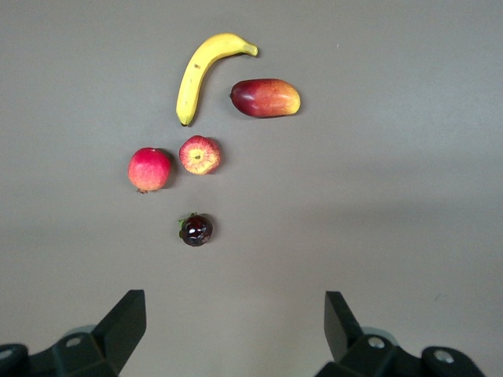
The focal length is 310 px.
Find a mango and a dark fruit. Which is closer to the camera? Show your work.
Mango: at (266, 97), depth ~ 51.5 cm
Dark fruit: at (195, 229), depth ~ 56.8 cm
Compare the depths: 51.5 < 56.8
Answer: mango
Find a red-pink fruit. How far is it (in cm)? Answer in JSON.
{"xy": [150, 168], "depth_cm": 53.5}
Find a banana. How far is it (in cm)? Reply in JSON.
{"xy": [197, 78], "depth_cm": 53.7}
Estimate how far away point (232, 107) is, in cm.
57.6
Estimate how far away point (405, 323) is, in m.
0.623
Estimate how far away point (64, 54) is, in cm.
57.9
